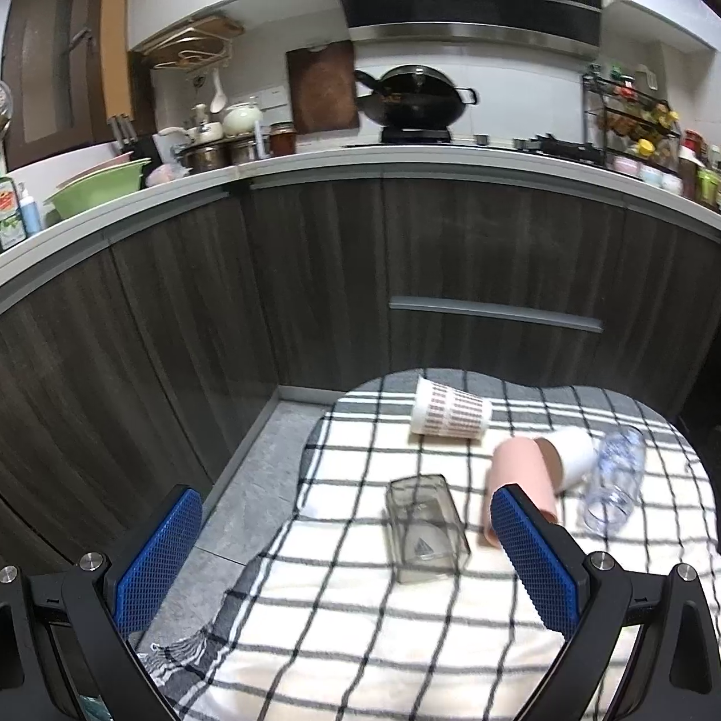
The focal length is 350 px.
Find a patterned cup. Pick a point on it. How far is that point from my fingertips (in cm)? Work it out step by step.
Where the fingertips would meet: pixel (345, 479), depth ≈ 13.1 cm
Patterned cup: pixel (451, 410), depth ≈ 40.2 cm
Forward = object depth − fingertip depth = 40.2 − 13.1 = 27.1 cm
Right of the fingertips ≈ 12.4 cm
Down from the fingertips ≈ -0.8 cm
Total distance = √(forward² + right² + down²) = √(27.1² + 12.4² + (-0.8)²) = 29.8 cm
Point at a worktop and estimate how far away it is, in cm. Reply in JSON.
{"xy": [408, 157], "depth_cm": 64.6}
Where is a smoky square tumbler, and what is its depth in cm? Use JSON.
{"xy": [425, 529], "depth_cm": 32.3}
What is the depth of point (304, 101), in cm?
102.6
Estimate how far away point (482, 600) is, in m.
0.268
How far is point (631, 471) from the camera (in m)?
0.277
